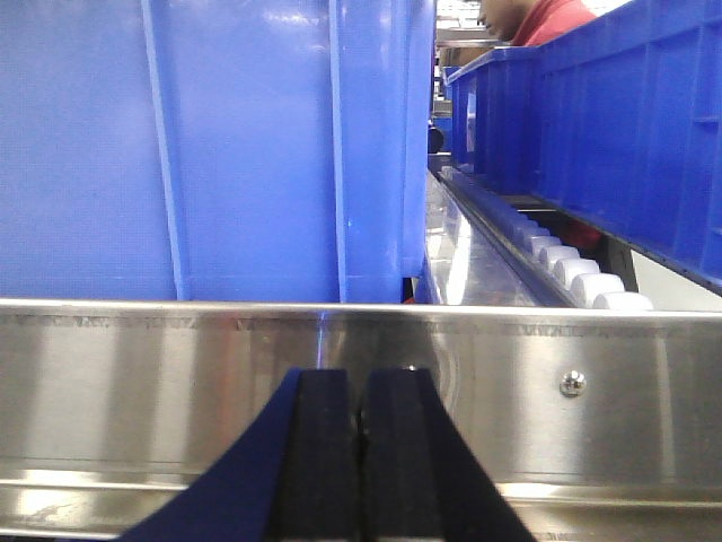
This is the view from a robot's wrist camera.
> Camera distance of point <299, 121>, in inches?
8.5 in
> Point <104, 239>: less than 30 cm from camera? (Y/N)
Y
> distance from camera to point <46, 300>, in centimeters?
20.8 cm
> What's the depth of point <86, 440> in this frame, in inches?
8.8 in
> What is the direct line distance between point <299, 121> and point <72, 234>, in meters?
0.108 m
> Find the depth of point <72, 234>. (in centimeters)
23.5 cm
